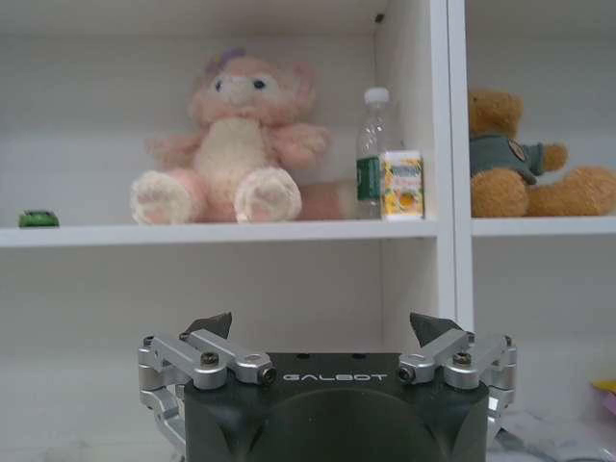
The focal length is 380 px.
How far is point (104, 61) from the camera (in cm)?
61.0
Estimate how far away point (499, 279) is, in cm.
64.8
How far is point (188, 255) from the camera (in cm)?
61.6
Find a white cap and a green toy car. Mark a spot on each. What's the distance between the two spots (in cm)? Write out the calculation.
White cap: at (375, 95), depth ≈ 49.7 cm
Green toy car: at (33, 218), depth ≈ 43.2 cm
Difference across the image ≈ 44.1 cm
Depth difference = 49.7 - 43.2 = 6.5 cm
Straight-line distance = sqrt(difference across the image^2 + depth difference^2) = sqrt(44.1^2 + 6.5^2) = 44.6 cm
